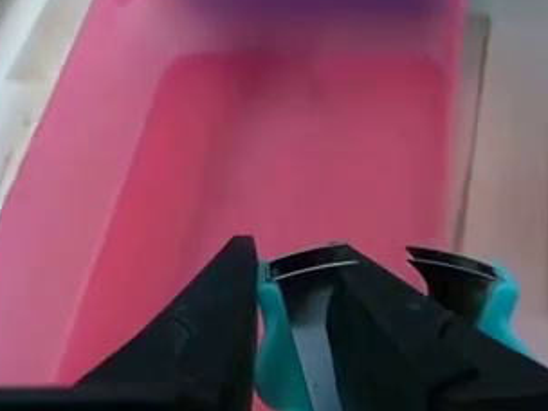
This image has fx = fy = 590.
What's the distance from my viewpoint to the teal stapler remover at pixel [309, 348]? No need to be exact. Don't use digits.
One hundred one millimetres
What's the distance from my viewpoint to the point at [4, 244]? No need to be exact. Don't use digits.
Two hundred ninety-one millimetres
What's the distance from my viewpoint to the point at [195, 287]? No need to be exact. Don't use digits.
Eighty-six millimetres
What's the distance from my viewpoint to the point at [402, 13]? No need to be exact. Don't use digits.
Two hundred ninety-seven millimetres
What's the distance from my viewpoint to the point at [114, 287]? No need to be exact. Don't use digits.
Two hundred ninety-seven millimetres
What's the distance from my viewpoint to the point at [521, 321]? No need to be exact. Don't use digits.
Two hundred forty-four millimetres
